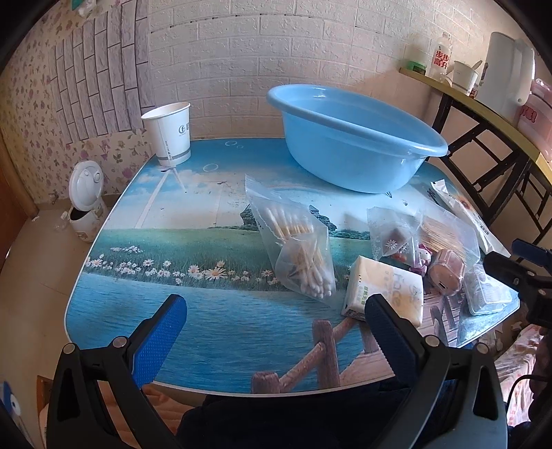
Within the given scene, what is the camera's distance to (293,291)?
0.159 meters

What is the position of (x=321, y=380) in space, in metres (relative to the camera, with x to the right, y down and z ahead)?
(0.030, 0.097, 0.114)

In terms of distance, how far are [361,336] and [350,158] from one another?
0.545 feet

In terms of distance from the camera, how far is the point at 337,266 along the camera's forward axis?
17.7cm

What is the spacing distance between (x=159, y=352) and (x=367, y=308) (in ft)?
0.337

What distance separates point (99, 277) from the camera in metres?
0.150

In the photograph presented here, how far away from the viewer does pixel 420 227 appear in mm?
207

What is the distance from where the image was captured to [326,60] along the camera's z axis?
1.657 ft

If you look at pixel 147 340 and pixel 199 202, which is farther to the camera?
pixel 199 202

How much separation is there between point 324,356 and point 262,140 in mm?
323

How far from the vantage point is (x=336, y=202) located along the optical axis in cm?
23.4

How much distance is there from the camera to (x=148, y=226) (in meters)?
0.197

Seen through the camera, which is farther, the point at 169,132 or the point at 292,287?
the point at 169,132

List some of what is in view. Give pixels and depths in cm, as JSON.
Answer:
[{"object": "cotton-swab bag", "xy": [297, 252], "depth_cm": 14.5}, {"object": "blue basin", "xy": [352, 138], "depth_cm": 17.2}]

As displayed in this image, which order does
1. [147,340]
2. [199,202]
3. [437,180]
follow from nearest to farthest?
[147,340], [199,202], [437,180]

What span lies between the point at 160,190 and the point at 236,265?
0.504 feet

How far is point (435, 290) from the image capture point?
0.160 metres

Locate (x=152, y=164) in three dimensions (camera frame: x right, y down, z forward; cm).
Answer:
(-19.5, -11.0, 28.2)
